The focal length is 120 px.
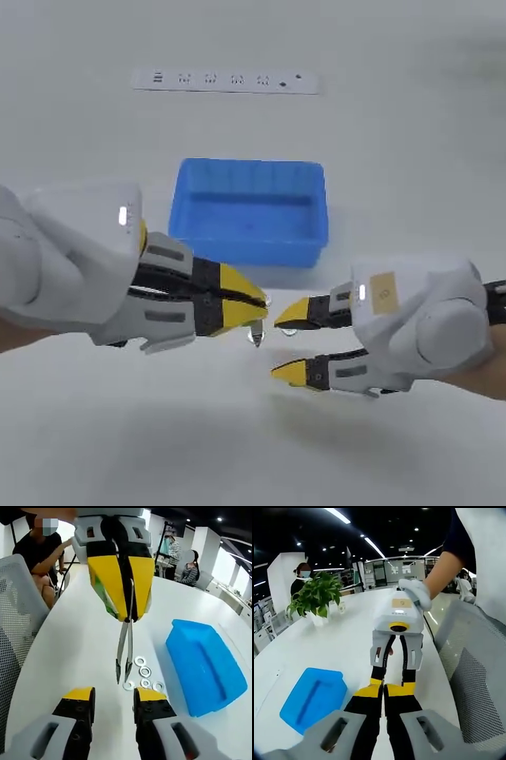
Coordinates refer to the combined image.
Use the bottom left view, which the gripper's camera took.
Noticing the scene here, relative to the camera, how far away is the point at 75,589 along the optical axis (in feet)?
1.11

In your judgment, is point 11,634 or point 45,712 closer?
point 45,712

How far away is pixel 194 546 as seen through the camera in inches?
114.34

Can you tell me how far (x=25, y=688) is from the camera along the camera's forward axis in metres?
0.11

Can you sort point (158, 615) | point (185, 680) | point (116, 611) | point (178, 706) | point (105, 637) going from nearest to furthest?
point (116, 611) < point (178, 706) < point (185, 680) < point (105, 637) < point (158, 615)

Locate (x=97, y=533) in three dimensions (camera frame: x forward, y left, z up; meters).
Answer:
(0.080, 0.023, 0.089)

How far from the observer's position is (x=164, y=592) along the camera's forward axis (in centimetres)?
48.6

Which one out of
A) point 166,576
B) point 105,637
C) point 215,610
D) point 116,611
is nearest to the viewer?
point 116,611

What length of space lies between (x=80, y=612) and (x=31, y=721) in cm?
23.0

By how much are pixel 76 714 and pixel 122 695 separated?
0.297ft

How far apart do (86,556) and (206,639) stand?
0.28m

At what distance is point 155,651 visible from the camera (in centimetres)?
21.7

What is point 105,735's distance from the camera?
0.329 feet

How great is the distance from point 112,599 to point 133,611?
1.5 centimetres

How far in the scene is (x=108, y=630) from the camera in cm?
23.4

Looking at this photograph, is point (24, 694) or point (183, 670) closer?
point (24, 694)

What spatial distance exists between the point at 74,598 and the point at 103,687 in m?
0.25

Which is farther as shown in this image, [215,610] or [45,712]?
[215,610]

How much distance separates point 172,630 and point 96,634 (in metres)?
0.14

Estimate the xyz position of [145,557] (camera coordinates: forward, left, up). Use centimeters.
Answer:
(8.1, -1.6, 5.8)

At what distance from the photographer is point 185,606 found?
417mm

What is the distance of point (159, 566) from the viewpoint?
1.97m

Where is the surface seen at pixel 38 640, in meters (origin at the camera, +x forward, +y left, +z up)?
(0.173, 0.149, -0.012)
